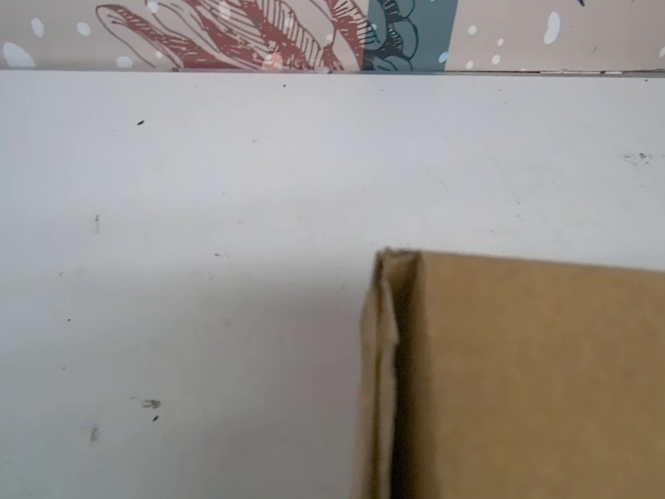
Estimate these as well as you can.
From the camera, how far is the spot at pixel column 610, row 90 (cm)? Approximately 45.8 centimeters.
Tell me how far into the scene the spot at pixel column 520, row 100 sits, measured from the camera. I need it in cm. Approximately 42.2 centimeters.
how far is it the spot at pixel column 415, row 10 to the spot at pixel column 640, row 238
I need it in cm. Approximately 26.8 centimeters.
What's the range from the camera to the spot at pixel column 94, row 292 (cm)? Approximately 24.5 centimeters.
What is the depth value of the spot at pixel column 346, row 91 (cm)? Approximately 39.5 centimeters.
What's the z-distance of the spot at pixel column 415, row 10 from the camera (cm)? Approximately 43.8 centimeters.
